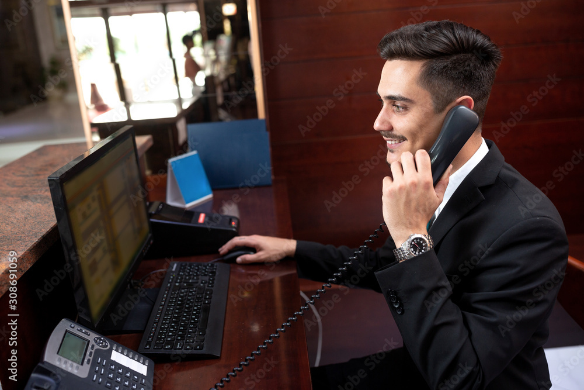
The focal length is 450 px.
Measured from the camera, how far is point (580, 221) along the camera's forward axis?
10.4ft

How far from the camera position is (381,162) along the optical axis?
119 inches

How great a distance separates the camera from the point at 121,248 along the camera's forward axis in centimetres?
119

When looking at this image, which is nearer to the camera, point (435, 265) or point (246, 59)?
point (435, 265)

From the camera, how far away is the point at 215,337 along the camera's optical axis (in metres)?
1.10

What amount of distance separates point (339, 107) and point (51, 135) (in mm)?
6104

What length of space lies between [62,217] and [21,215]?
0.34 metres

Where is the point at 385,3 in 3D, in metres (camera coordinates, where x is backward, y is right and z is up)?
(-2.73, 0.56, 1.15)

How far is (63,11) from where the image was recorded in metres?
2.70

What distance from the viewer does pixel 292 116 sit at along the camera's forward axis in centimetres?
290

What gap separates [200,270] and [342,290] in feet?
5.10

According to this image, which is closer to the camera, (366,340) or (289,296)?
(289,296)

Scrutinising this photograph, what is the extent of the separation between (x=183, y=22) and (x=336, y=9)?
0.94 m

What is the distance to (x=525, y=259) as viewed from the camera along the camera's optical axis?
98 centimetres

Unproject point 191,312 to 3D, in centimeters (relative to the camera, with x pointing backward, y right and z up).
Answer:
(-119, -26, -31)

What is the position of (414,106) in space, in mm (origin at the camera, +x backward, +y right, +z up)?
(-1184, 320, 231)

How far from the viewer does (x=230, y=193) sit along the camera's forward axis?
2.24 m

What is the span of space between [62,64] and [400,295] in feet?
32.8

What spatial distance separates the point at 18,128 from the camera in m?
8.34

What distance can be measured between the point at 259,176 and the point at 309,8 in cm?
114

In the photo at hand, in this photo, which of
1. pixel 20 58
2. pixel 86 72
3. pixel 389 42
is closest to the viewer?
pixel 389 42

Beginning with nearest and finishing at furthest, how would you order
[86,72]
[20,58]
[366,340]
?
[366,340] < [86,72] < [20,58]

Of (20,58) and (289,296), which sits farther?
(20,58)
